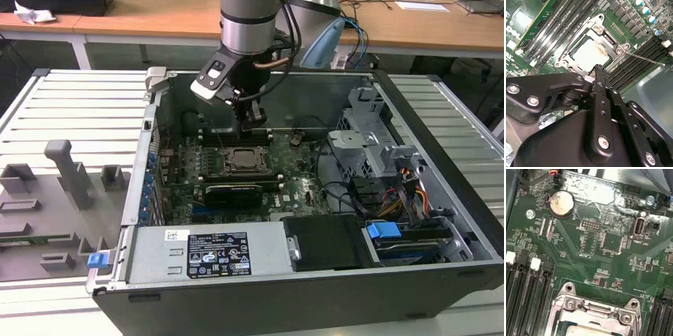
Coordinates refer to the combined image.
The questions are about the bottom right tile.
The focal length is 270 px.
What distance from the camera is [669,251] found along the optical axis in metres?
0.23

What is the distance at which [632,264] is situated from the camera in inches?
8.88

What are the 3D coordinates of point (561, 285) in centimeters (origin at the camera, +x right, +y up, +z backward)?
(-2.3, -2.8, -22.1)

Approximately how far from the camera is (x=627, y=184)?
0.23 meters

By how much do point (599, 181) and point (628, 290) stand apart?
95 millimetres

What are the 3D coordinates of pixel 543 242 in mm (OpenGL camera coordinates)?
(-39, 8, -224)

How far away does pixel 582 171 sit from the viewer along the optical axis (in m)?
0.24

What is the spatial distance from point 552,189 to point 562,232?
0.04 m

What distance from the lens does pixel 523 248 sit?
0.22 metres

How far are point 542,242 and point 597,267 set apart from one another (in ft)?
0.17

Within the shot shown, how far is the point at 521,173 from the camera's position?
0.22 metres

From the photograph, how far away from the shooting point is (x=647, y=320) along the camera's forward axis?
8.68 inches

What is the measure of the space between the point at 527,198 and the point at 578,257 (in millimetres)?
66

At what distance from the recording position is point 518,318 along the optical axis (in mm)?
215

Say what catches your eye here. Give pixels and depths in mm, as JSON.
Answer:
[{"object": "cpu cover", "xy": [596, 308], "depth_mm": 214}, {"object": "motherboard", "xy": [614, 246], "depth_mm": 226}]
